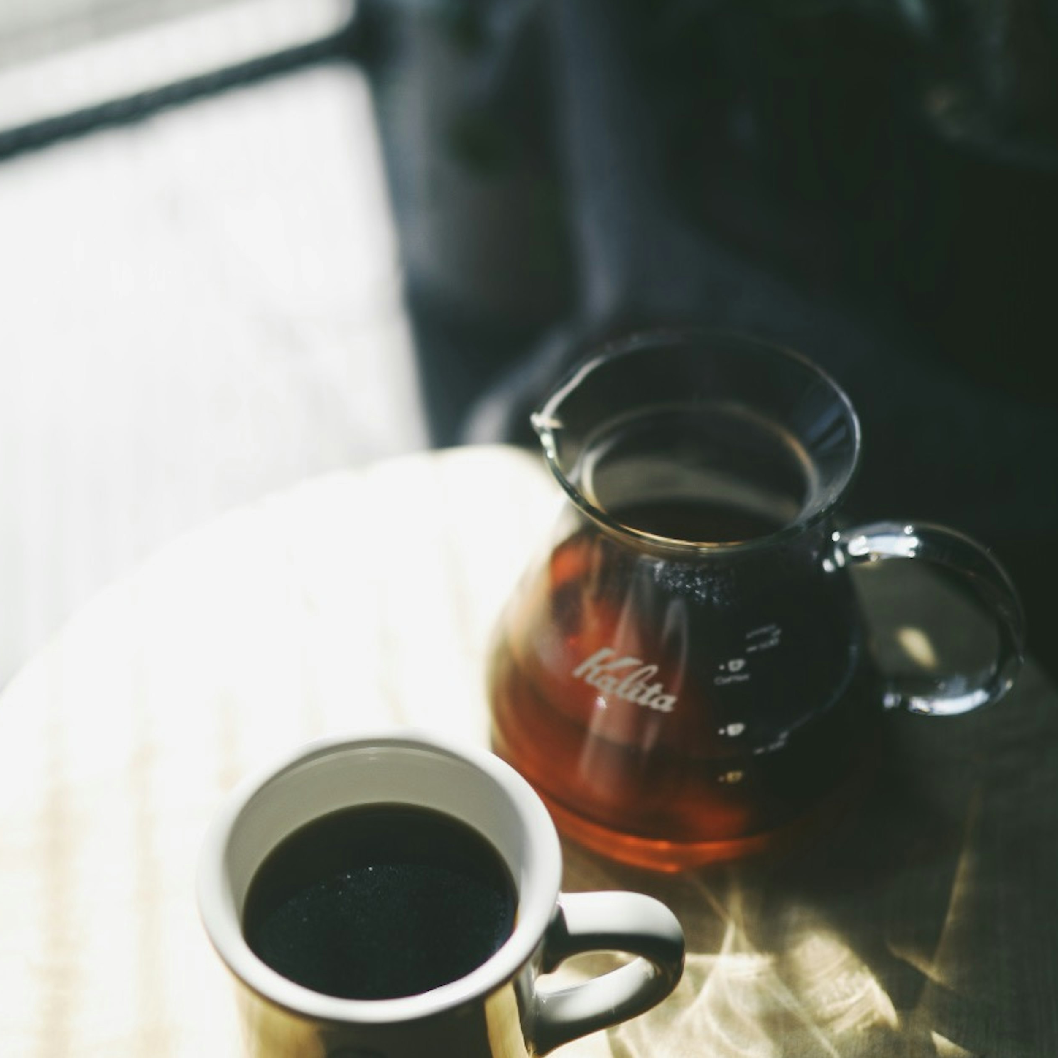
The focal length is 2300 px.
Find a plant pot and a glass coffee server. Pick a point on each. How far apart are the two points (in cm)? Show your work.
Plant pot: pixel (476, 58), depth ≈ 127.9 cm
Glass coffee server: pixel (709, 608), depth ≈ 59.9 cm
Gap in the image plane ≈ 25.9 cm
Depth gap = 127.9 - 59.9 = 68.0 cm
Straight-line distance = √(gap in the image plane² + depth gap²) = √(25.9² + 68.0²) = 72.8 cm
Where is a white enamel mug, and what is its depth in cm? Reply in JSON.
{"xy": [438, 1038], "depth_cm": 52.3}
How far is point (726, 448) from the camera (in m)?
0.664
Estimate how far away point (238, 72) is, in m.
1.622
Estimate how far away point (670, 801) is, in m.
0.615
